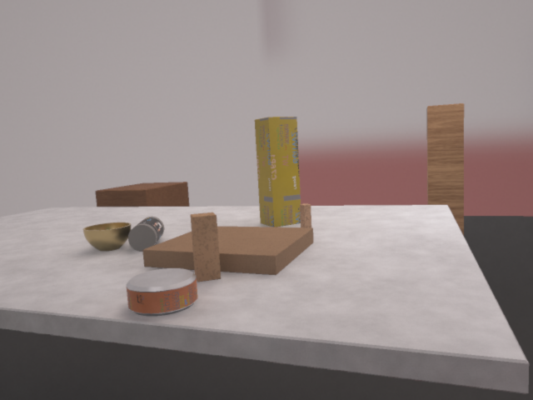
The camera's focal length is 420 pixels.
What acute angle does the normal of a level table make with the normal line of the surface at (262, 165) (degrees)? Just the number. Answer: 90
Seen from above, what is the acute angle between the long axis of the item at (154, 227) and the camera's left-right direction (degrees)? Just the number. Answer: 85
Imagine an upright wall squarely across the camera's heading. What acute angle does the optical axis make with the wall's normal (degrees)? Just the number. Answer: 7
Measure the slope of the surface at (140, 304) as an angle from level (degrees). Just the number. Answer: 90
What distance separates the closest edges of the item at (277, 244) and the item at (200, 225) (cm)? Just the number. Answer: 0.9
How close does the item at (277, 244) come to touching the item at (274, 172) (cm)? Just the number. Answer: 14.3
